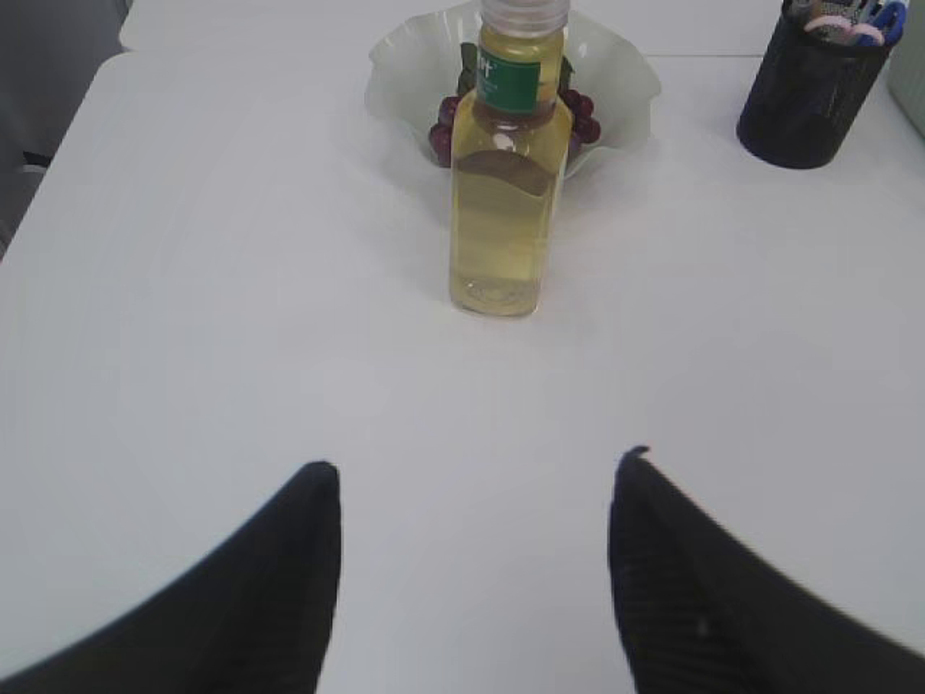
Prompt: How much do the fingers need to go left or right to get in line with the bottle @ (505, 188)? [centimeters]
Response: 1.8 right

